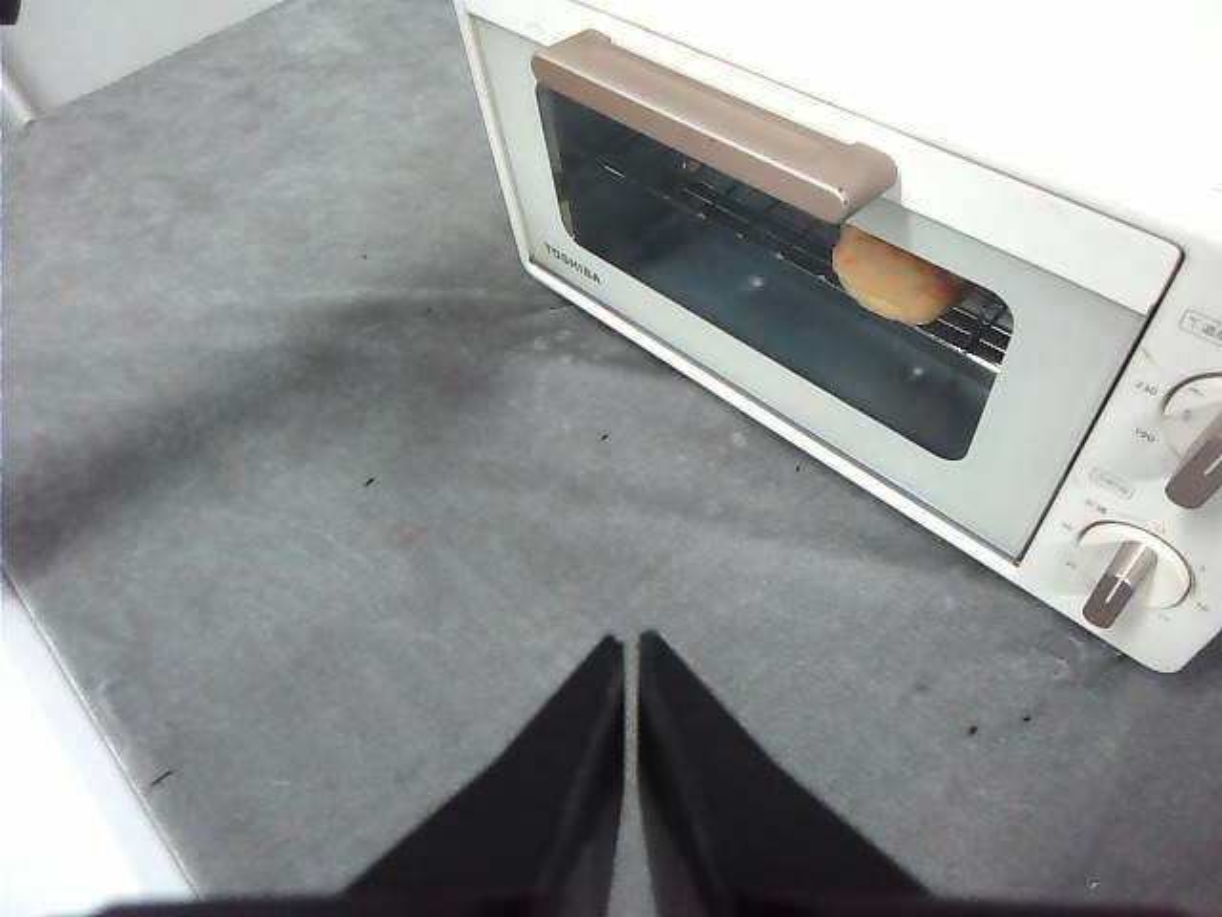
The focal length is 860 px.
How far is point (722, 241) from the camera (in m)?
0.452
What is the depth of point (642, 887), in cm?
32.2
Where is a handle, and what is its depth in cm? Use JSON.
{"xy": [816, 172], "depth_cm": 25.0}
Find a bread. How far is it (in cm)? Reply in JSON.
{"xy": [898, 285], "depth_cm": 31.5}
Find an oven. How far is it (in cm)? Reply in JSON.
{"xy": [673, 220], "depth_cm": 46.4}
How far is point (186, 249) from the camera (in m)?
0.576
